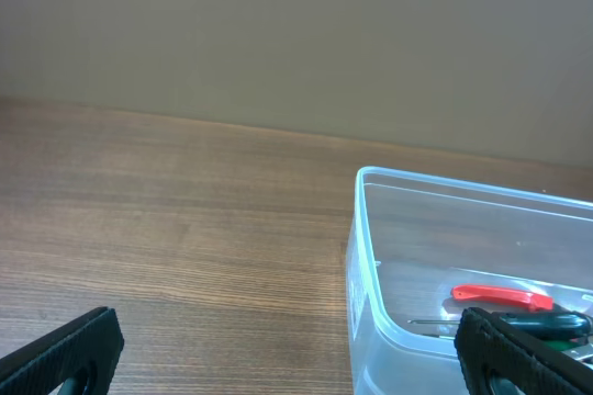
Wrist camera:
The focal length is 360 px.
approach-axis distance from the fingertips to the container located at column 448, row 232:
22.7 cm.
the container left-right relation to gripper:
Right.
